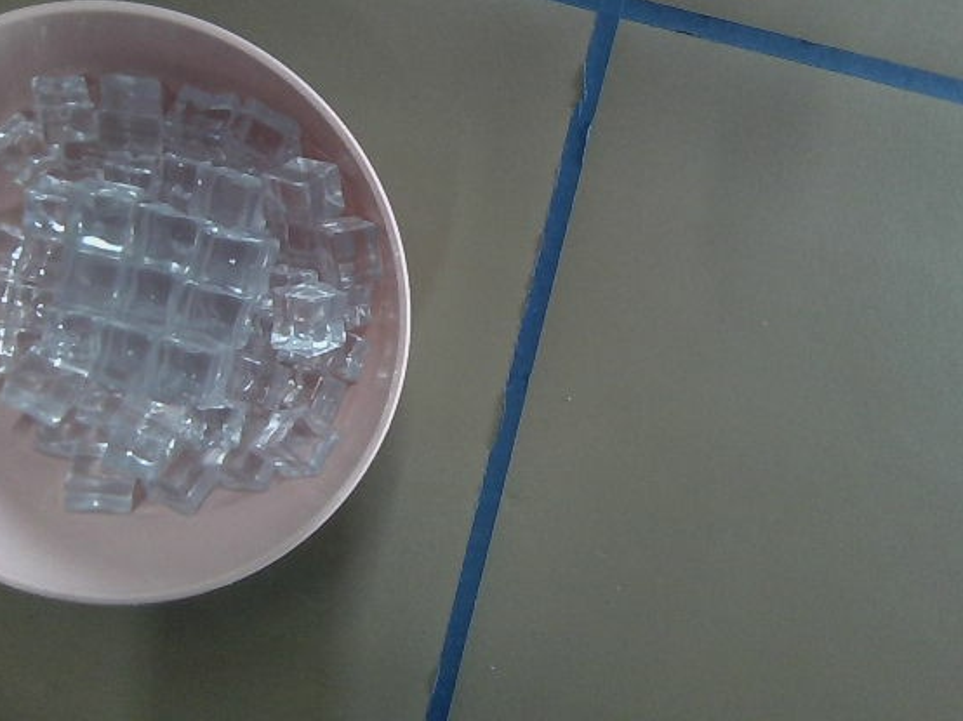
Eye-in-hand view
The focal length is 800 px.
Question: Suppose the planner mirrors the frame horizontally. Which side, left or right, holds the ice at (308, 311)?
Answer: right

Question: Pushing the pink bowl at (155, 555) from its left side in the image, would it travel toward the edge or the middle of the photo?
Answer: the middle

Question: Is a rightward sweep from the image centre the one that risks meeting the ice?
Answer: no

